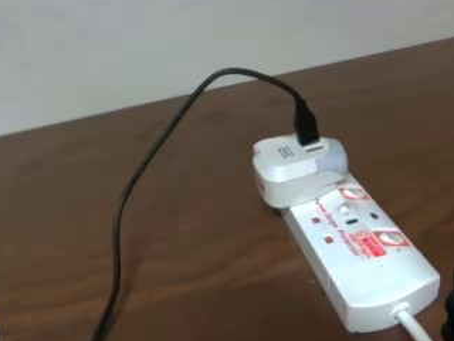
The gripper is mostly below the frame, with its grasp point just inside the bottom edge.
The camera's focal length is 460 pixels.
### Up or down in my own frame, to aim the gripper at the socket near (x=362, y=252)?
It's down.

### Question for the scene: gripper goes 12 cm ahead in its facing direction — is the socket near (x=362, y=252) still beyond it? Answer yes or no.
Yes

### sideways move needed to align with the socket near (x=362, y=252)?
For the socket near (x=362, y=252): 99 mm right.

